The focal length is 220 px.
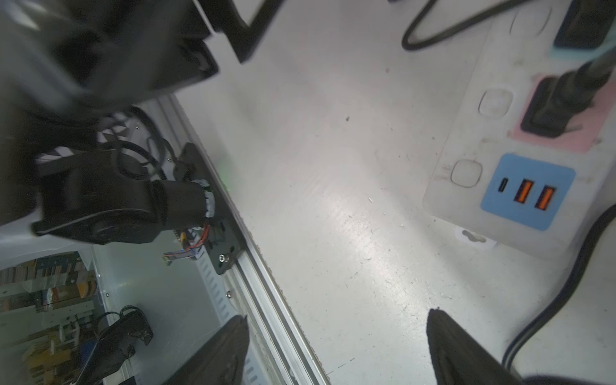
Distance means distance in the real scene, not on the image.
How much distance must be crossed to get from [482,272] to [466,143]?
89 millimetres

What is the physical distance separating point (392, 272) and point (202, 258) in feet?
0.921

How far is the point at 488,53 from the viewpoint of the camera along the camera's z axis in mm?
134

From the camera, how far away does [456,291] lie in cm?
16.6

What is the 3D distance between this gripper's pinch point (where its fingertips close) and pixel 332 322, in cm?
14.3

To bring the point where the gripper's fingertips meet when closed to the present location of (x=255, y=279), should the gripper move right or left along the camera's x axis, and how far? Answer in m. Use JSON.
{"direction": "left", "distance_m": 0.085}

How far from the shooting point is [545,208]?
119mm

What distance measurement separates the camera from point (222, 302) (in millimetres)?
306

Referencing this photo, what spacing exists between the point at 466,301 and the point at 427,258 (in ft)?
0.124

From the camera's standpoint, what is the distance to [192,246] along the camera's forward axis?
30.1 cm

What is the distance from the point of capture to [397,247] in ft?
0.615

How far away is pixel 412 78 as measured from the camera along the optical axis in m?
0.179

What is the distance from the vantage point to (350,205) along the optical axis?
0.686 feet

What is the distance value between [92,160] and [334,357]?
0.285m

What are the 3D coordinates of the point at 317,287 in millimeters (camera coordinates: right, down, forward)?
(-1, 89, 230)

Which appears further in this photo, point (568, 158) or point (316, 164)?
point (316, 164)

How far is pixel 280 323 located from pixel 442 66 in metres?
0.287

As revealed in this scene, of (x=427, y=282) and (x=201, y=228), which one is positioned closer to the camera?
(x=427, y=282)

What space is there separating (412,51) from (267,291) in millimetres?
276

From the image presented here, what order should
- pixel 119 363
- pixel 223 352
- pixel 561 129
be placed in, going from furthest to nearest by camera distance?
pixel 119 363, pixel 561 129, pixel 223 352

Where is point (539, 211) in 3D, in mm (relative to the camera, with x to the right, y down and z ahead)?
(124, 6, 121)

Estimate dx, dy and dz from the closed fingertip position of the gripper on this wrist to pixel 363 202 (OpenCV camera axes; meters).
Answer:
(0.038, -0.047, 0.108)

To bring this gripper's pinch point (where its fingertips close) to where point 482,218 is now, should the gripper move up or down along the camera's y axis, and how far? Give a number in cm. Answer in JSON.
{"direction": "up", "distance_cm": 4.0}

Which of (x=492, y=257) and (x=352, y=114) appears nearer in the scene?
(x=492, y=257)

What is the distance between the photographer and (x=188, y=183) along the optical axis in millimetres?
273

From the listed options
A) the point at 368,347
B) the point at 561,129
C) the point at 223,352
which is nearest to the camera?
the point at 223,352

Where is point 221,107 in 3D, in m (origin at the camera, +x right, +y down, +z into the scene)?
(-0.138, -0.121, 0.306)
